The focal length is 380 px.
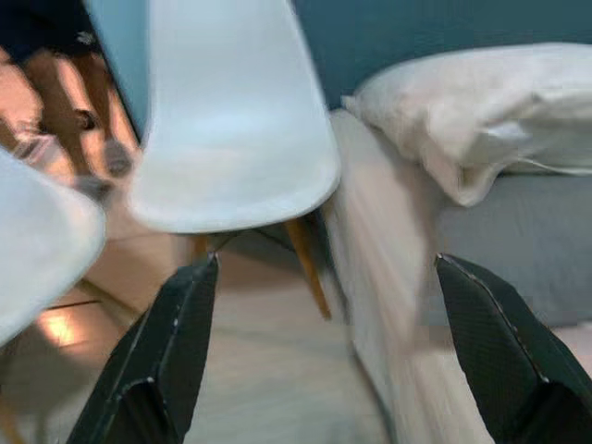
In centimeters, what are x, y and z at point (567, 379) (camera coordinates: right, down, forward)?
(4.7, 2.8, 6.5)

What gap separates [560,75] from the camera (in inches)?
14.74

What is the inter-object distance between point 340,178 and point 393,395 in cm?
40.9

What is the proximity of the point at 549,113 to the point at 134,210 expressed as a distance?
2.281ft

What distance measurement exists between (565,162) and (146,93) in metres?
0.92

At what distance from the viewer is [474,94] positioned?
42.6 centimetres

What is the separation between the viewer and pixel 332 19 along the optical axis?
868mm

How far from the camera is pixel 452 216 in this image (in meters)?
0.41

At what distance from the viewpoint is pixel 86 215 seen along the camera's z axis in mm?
764

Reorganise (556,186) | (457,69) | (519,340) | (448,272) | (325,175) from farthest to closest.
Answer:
(325,175)
(457,69)
(556,186)
(448,272)
(519,340)

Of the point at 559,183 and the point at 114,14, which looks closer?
the point at 559,183

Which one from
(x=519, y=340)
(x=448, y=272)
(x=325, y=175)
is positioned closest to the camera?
(x=519, y=340)

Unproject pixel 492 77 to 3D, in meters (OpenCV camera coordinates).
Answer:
(0.226, -0.162, 0.430)

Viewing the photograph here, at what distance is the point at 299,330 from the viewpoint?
955mm

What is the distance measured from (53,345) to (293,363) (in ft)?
2.08

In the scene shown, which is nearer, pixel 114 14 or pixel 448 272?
pixel 448 272

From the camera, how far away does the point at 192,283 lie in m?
0.09

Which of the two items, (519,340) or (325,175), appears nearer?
(519,340)

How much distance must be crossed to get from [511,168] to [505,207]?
62mm

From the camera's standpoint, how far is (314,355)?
0.90 metres

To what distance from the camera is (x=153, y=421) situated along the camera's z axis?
0.228 feet

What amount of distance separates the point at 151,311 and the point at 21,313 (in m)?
0.67

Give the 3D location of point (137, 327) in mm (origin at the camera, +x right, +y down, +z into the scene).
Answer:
(-33, 23, 77)
